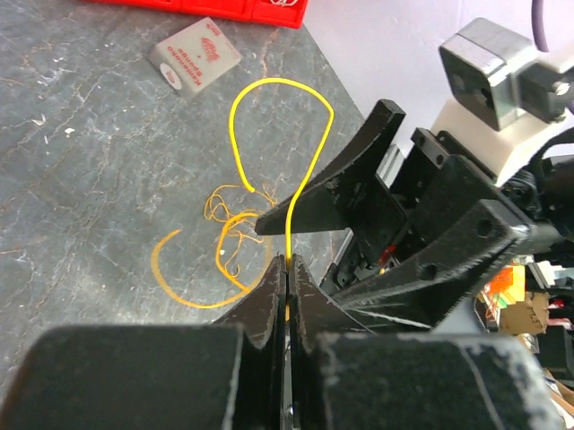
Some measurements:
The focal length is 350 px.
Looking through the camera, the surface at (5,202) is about 29.4 centimetres away.
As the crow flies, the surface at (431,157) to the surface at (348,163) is 5.1 centimetres.
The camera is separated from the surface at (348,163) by 23.1 centimetres.
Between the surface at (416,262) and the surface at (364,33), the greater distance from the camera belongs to the surface at (364,33).
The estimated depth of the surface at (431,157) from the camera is 20.9 centimetres.
